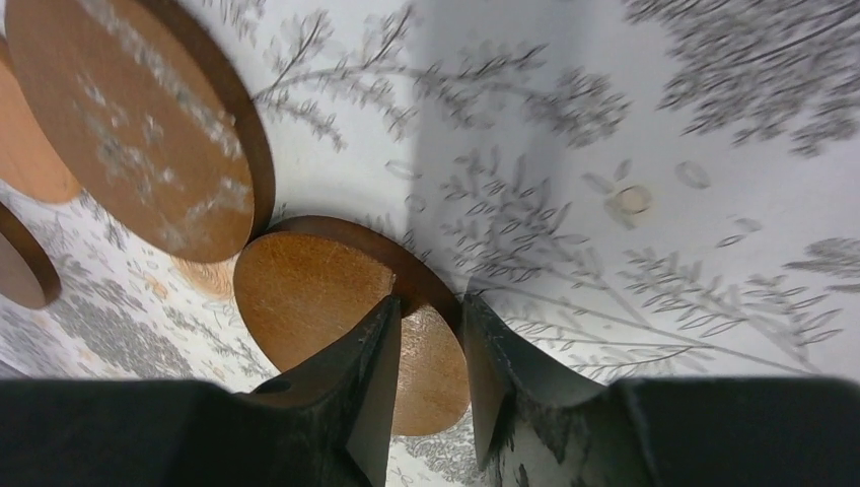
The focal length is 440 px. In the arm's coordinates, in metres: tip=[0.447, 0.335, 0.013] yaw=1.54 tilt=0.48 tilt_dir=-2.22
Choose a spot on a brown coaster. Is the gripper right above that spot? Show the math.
Brown coaster: pixel (138, 98)
Where the gripper would land: (431, 302)
Error right in the picture: about -0.103 m
Error up in the picture: about 0.060 m
Picture right, in the arm's axes = (cos(yaw), sin(yaw)) = (cos(1.54), sin(1.54)) = (0.031, 1.000)
Picture up, in the arm's axes = (-sin(yaw), cos(yaw)) = (-1.000, 0.031)
Move = error right * picture right + error up * picture up = -0.103 * (0.031, 1.000) + 0.060 * (-1.000, 0.031) = (-0.063, -0.101) m
Target = tip + move = (0.447, 0.335) + (-0.063, -0.101) = (0.384, 0.234) m
Distance to move = sqrt((-0.063)^2 + (-0.101)^2) = 0.119 m
Lined up (within 0.02 m)? 0.119 >= 0.02, so no
